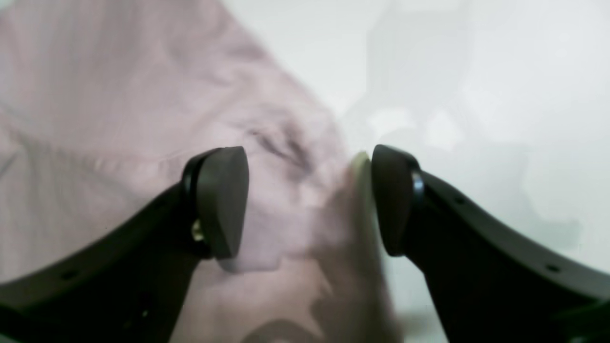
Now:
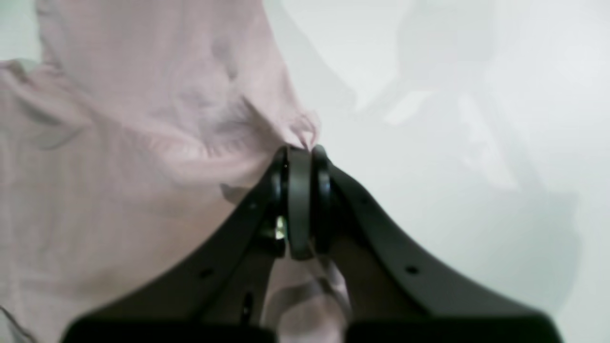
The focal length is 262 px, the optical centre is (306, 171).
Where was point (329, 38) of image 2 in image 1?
out of view
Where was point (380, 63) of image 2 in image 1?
out of view
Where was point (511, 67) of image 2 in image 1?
out of view
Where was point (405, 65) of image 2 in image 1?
out of view
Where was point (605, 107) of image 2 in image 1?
out of view
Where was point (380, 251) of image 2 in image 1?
on the gripper
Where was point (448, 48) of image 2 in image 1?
out of view
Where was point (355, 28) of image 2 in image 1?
out of view
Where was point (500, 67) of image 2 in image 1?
out of view
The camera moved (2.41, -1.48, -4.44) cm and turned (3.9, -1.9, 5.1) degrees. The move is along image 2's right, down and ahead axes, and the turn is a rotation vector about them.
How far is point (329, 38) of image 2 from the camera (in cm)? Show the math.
Same point in image 1: out of view, so can't triangulate
Depth by eye ≈ 16.7 cm
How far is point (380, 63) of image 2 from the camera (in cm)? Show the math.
Same point in image 1: out of view, so can't triangulate
Depth by eye ≈ 16.2 cm
